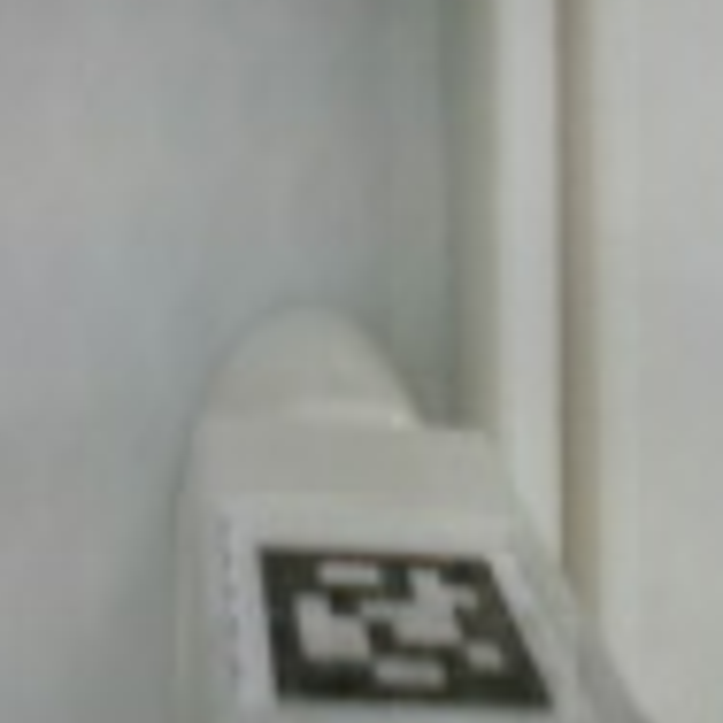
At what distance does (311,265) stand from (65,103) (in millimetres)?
31

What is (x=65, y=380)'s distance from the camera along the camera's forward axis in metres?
0.15

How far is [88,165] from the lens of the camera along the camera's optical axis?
0.14m

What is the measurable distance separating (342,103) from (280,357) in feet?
0.06

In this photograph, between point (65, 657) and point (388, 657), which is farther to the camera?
point (65, 657)

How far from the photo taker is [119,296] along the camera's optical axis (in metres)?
0.15

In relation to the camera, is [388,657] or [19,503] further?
[19,503]

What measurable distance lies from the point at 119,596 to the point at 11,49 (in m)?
0.04

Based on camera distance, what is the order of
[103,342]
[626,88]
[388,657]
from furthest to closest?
[103,342] > [626,88] > [388,657]

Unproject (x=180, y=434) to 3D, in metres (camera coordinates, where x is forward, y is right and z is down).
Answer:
(0.149, -0.022, 0.005)

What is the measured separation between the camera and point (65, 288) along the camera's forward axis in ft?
0.47

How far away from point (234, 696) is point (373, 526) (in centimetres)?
2.3

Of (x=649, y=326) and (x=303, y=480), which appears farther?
(x=649, y=326)

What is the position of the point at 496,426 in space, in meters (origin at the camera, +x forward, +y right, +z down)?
(0.130, 0.014, 0.004)

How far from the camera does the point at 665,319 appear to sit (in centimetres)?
12.8

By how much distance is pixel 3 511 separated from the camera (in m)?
0.15

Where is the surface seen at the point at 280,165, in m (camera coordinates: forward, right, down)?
(0.146, -0.010, -0.013)

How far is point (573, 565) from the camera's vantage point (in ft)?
0.43

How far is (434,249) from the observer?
15.0cm

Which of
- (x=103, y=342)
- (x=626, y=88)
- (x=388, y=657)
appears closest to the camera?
(x=388, y=657)

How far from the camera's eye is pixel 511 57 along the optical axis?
4.81 inches

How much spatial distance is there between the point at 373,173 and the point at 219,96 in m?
0.02

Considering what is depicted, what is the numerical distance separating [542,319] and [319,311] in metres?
0.03
